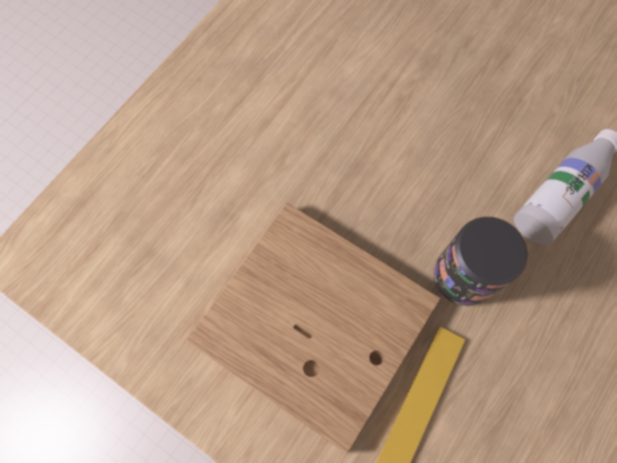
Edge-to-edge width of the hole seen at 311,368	2 cm
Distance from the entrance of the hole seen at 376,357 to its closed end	2 cm
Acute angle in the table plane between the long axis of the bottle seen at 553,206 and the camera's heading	43 degrees
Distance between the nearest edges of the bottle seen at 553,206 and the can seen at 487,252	5 cm
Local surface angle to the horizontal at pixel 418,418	0 degrees
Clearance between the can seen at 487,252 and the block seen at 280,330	1 cm
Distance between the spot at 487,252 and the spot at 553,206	14 cm
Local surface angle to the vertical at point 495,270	90 degrees
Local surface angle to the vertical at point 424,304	90 degrees
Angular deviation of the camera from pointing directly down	19 degrees
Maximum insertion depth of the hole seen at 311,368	1 cm
